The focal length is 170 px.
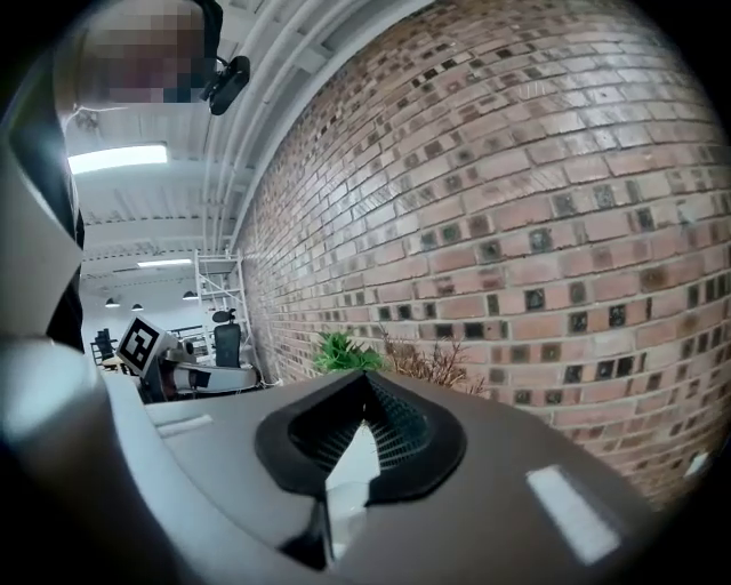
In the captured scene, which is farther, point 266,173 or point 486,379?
point 266,173

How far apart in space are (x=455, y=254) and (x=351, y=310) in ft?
1.390

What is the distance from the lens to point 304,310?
36.57 inches

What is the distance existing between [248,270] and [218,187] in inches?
40.44

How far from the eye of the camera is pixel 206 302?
185.5 centimetres

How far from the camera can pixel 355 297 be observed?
63.8 centimetres

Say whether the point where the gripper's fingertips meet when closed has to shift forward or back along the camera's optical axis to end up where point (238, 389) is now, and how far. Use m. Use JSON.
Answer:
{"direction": "forward", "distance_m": 0.062}

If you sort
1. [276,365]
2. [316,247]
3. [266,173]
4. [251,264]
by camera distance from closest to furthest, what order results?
[316,247]
[266,173]
[276,365]
[251,264]

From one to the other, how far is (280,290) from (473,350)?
1.178m

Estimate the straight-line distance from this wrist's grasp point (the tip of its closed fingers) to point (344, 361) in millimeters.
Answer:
336

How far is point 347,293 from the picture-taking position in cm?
66.5

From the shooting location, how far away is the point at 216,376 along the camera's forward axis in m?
0.156

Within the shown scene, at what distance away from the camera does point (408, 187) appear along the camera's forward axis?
44.7 centimetres

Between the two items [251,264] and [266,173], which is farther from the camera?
[251,264]

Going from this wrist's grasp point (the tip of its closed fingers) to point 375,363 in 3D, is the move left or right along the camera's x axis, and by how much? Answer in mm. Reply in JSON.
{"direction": "right", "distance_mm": 29}

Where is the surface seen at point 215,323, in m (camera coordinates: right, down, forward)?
(-1.947, 0.471, 1.785)

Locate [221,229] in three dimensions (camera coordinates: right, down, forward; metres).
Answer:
(-2.387, -0.956, 2.266)

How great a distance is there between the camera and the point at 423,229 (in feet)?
1.432

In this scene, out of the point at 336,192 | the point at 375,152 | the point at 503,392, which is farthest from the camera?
the point at 336,192

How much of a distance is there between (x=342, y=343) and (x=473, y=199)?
0.489 meters

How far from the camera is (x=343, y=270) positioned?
670mm

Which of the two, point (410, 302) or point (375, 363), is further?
point (410, 302)

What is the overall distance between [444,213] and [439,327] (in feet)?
0.970

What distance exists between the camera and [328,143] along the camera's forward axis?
66.0 centimetres

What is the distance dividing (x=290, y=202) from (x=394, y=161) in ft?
2.408

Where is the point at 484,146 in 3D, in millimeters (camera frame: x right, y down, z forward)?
(281, -334, 295)

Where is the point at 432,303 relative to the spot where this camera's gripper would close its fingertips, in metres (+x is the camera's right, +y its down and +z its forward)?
(0.182, -0.010, 0.337)
